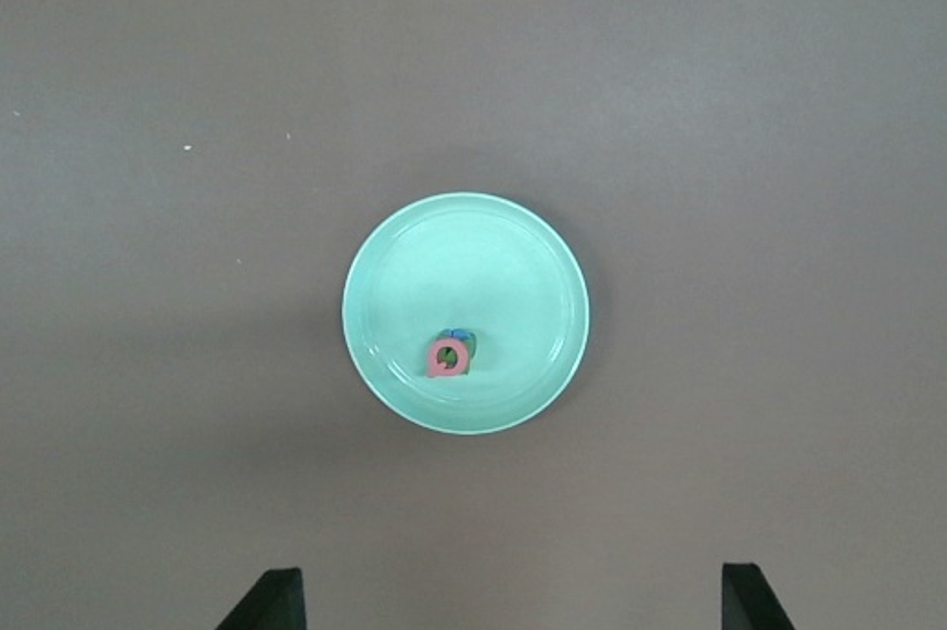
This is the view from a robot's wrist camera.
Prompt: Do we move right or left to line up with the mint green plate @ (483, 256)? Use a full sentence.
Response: Compared with the jaws, the mint green plate @ (483, 256) is off to the left.

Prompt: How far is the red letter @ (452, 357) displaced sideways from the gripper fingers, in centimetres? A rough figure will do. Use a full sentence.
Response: The lateral move that lines the hand up with the red letter @ (452, 357) is 7cm left.

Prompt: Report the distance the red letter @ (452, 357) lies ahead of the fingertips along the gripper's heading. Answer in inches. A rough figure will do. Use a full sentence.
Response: In the gripper's forward direction, the gap from the tips to the red letter @ (452, 357) measures 16in.

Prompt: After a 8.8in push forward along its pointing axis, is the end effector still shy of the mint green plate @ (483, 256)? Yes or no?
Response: Yes

